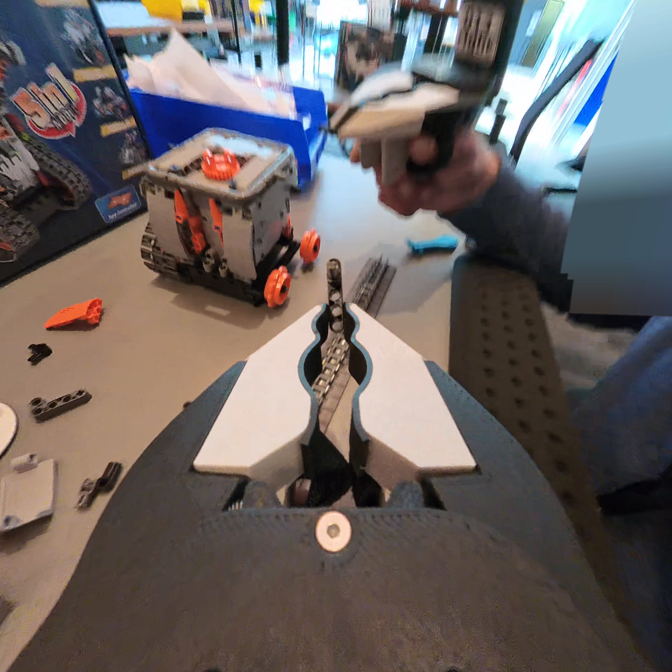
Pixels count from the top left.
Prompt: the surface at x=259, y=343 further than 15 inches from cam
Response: no

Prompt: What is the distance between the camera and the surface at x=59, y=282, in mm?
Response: That's 276 millimetres.

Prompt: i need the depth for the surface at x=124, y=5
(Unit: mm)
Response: It's about 1980 millimetres away.

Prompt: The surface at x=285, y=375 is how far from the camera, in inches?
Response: Depth: 3.5 inches.

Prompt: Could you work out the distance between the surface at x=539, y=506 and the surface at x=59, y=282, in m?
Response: Roughly 0.391 metres.

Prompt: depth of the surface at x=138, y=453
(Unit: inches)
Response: Estimated at 7.5 inches.

